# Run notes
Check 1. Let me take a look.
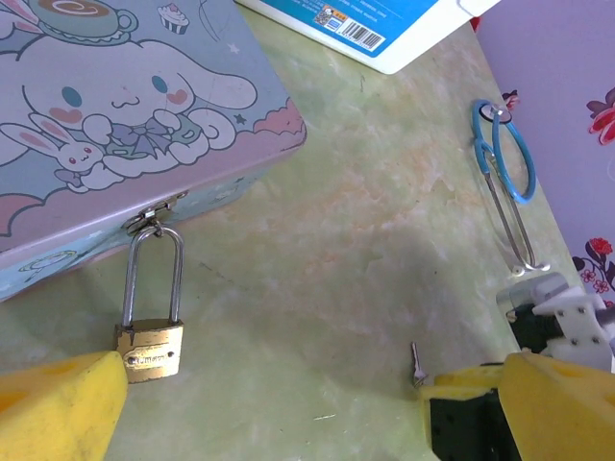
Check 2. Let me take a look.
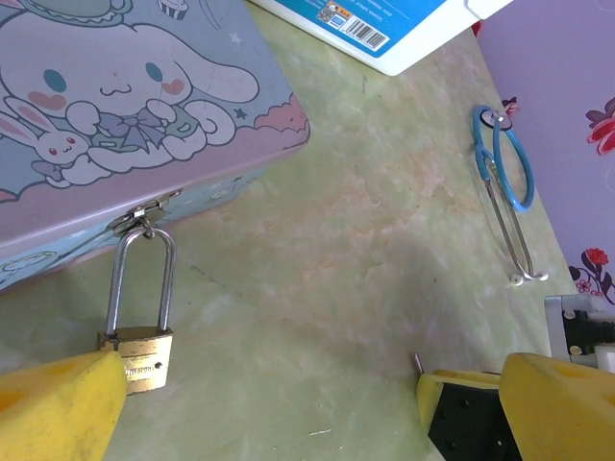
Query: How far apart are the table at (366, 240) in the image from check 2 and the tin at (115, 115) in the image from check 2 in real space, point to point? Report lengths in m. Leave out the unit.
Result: 0.209
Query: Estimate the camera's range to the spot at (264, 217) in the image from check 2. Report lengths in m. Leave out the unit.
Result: 0.246
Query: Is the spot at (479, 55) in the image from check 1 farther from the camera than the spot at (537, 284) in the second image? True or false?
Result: true
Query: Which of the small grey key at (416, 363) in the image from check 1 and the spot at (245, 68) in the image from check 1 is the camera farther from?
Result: small grey key at (416, 363) in the image from check 1
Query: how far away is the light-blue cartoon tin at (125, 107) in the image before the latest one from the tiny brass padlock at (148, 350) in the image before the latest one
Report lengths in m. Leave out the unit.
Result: 0.106
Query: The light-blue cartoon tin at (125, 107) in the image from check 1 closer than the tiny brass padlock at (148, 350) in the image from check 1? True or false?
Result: true
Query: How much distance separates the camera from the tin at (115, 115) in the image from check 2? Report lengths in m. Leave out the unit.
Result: 0.129
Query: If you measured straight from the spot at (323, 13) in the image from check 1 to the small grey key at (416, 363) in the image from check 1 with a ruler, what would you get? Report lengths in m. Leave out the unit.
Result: 0.301
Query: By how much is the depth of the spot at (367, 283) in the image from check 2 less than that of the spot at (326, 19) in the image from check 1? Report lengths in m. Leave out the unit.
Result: 0.047
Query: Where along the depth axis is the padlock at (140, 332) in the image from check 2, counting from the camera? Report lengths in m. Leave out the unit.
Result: 0.162
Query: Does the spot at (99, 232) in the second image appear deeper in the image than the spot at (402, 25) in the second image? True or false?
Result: false
